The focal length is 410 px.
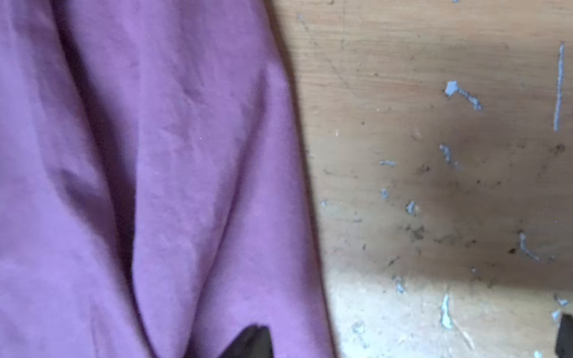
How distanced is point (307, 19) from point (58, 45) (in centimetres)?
9.9

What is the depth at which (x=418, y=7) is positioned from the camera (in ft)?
0.498

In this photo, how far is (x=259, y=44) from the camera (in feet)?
0.548

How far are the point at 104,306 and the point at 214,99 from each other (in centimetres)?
7.8

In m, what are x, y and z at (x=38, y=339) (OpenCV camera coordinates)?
(-0.088, 0.053, 0.198)

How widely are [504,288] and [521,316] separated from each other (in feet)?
0.036

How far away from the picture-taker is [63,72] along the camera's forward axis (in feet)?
0.605

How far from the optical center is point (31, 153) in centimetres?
19.4

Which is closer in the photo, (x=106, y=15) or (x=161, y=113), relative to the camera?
(x=161, y=113)

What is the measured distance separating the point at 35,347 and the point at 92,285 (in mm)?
38

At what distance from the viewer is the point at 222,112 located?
0.163 m

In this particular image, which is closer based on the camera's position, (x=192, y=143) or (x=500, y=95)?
(x=500, y=95)

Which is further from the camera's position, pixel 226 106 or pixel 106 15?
pixel 106 15

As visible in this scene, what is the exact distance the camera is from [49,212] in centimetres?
19.1

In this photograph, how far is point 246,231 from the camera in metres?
0.173

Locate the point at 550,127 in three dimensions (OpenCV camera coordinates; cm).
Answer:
(9.9, -1.7, 13.7)

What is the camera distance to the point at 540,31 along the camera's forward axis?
137mm

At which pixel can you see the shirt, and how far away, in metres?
[63,66], 0.186 metres
